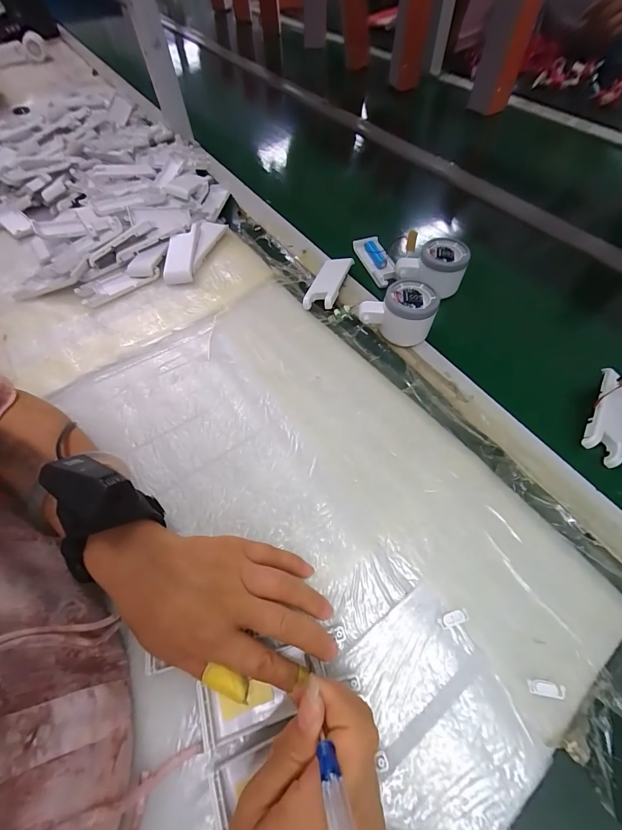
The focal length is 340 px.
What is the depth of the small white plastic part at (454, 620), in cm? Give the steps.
Endpoints: (440, 624), (467, 614)
True span ≈ 2.2 cm
Apparent span = sqrt((467 - 440)^2 + (624 - 614)^2) = 29 px
Depth = focal length * true span / apparent span = 340 * 2.2 / 29 = 25.8 cm
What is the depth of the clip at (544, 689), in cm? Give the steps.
Endpoints: (527, 685), (565, 692)
True span ≈ 2.6 cm
Apparent span = sqrt((565 - 527)^2 + (692 - 685)^2) = 39 px
Depth = focal length * true span / apparent span = 340 * 2.6 / 39 = 22.7 cm
